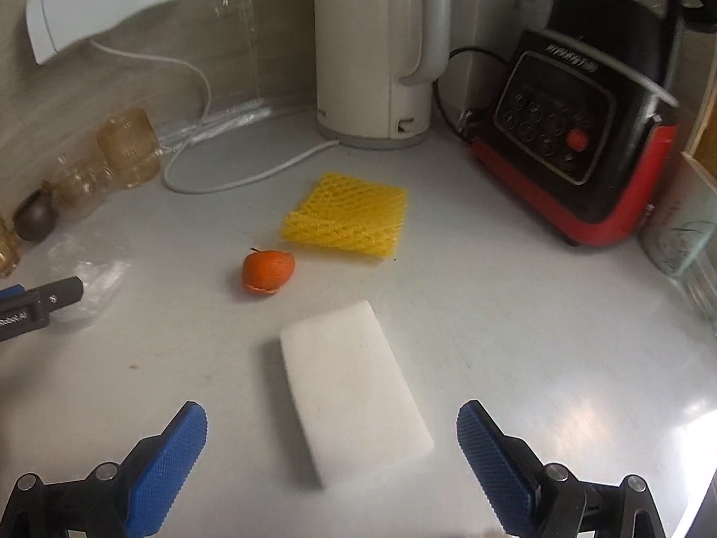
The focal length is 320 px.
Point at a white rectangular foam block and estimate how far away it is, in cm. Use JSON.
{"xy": [362, 421], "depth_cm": 16.0}
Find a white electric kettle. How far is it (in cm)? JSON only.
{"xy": [409, 50], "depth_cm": 22.8}
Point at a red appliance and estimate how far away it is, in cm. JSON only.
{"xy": [578, 133], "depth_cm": 18.3}
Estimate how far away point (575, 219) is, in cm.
22.2
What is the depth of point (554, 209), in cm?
23.7
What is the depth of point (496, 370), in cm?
19.0
